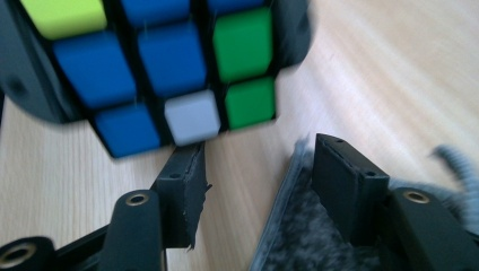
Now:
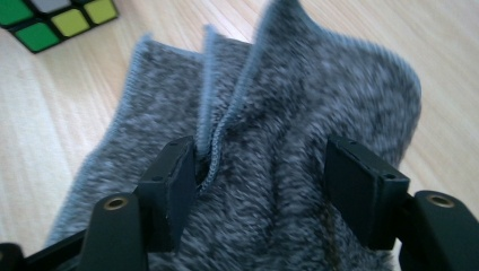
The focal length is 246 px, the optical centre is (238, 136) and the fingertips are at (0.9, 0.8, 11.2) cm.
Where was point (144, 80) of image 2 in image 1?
[297, 201]
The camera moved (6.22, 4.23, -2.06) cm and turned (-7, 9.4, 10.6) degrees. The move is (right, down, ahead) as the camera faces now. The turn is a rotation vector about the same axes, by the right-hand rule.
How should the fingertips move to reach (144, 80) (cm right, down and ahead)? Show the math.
Same point in image 1: (297, 201)
Lens distortion: small
With the camera's turn undone = (297, 201) rotated by (7, -9.4, -10.6) degrees = (263, 161)
Disparity in x = 263 − 144 = 119 px
Pixels from centre = 263 − 238 = 25 px
Depth = (focal length × move right − pixels from centre × move ahead) ÷ disparity = (246 × 6.22 − 25 × (-2.06)) ÷ 119 = (1530.12 − (-51.5)) ÷ 119 = 1581.62 ÷ 119 = 13.3 cm
Right of the camera = (x − centre x) × depth ÷ focal length = (144 − 238) × 13.3 ÷ 246 = -5.1 cm
Down from the camera = (y − centre y) × depth ÷ focal length = (80 − 136) × 13.3 ÷ 246 = -3.0 cm
Offset = (right, down, depth) − fingertips = (-5.1, -3.0, 13.3) − (0.9, 0.8, 11.2) = (-6.0, -3.8, 2.1) cm
Between the fingers? no
